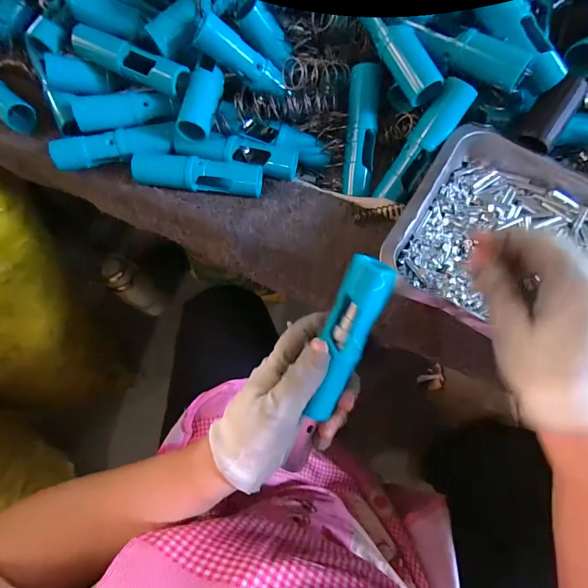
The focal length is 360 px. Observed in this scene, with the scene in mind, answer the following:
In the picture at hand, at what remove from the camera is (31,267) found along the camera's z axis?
58.0 cm

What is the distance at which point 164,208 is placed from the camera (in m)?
0.344

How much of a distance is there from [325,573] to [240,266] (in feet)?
0.836

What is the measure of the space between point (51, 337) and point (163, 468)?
22.14 inches

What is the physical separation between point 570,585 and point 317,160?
14.83 inches

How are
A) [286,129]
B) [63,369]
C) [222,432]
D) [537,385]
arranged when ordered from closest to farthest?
[537,385]
[222,432]
[286,129]
[63,369]

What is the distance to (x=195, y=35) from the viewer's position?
1.050 ft

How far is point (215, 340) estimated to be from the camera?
507mm

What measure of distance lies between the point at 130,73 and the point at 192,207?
5.57 inches

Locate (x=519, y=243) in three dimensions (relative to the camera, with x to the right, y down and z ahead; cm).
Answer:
(13.3, -3.0, 21.1)

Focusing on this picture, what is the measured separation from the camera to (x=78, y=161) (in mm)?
348

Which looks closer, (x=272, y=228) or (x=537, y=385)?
(x=537, y=385)

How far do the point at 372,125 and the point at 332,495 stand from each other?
0.436 metres

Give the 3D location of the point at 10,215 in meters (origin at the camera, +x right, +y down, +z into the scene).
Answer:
(-0.391, -0.107, 0.492)

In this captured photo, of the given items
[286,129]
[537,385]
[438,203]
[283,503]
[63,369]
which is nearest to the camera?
[537,385]

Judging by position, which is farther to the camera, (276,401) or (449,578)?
(449,578)

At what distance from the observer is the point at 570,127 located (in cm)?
35.3

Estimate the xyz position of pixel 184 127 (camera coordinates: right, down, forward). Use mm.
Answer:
(-102, -155, 333)

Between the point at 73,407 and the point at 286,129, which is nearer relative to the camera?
the point at 286,129

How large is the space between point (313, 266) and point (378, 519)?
0.343 m

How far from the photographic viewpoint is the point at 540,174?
32.8cm

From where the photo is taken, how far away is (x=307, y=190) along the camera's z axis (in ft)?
1.135

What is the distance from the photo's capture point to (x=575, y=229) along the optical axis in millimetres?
310
